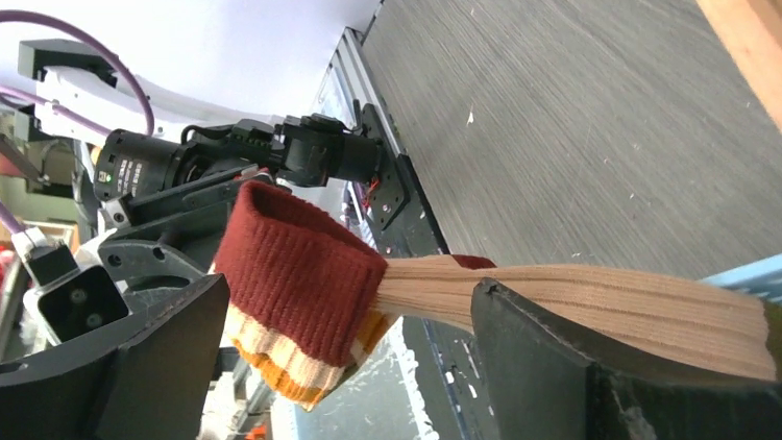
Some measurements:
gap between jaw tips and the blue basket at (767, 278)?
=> 163 mm
